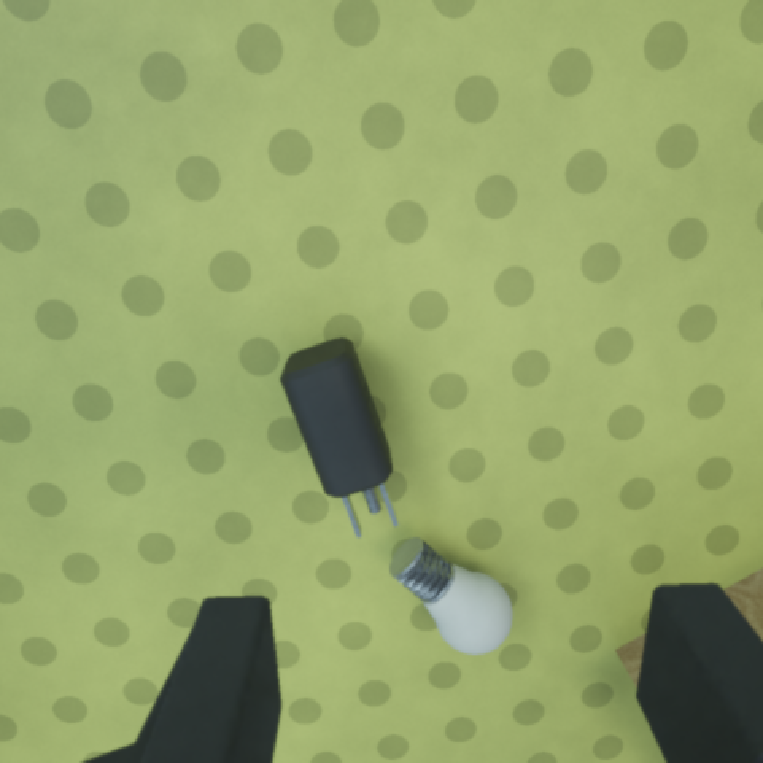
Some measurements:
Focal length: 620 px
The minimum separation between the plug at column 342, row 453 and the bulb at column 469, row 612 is 0.015 m.
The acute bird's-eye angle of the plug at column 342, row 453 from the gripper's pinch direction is 74 deg.
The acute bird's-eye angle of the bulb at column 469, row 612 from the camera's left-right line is 44 deg.
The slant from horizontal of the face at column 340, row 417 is 1 deg.
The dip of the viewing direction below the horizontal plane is 73 deg.
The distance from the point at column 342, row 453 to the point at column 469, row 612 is 0.076 m.
